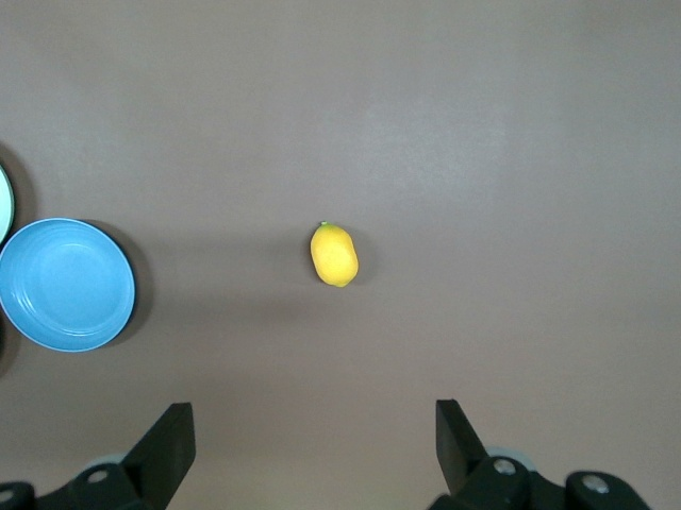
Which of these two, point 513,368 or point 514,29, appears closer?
point 514,29

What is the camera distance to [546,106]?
1.862ft

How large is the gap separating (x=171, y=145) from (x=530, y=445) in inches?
28.12

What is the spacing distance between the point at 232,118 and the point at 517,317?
1.663 ft

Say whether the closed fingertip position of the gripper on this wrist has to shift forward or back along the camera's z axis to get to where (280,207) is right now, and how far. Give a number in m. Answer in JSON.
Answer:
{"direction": "forward", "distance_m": 0.430}

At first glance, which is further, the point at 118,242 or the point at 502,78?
the point at 118,242

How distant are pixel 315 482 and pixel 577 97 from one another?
0.70 m

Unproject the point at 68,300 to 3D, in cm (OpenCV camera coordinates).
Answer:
(-40.8, 6.5, 60.7)

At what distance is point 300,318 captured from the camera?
2.036 feet

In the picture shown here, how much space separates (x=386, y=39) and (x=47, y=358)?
0.69 m

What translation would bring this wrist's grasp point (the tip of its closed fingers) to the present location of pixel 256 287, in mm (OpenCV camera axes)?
(-117, -14, 450)

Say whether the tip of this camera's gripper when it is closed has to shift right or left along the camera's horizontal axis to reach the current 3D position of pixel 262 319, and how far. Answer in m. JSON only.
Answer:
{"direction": "left", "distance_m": 0.111}

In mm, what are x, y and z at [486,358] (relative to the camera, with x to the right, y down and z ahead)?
(220, 156, 628)

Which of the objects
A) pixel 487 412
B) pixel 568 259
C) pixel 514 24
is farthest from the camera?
pixel 487 412

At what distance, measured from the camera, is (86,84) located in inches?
22.37

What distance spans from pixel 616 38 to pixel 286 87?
45.3cm

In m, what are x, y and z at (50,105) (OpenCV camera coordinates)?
(-0.411, -0.213, 0.573)

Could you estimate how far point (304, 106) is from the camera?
0.57 m

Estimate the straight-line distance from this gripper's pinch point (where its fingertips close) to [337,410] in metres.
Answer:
0.51

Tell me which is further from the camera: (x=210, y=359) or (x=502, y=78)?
(x=210, y=359)

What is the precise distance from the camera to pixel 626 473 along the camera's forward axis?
2.157 ft

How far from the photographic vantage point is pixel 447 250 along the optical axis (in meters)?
0.60

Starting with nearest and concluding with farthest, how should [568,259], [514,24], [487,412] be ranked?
[514,24] < [568,259] < [487,412]

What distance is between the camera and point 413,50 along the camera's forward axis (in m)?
0.56

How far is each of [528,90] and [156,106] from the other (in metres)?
0.52

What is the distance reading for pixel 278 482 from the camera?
665 millimetres

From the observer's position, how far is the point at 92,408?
64.7 cm
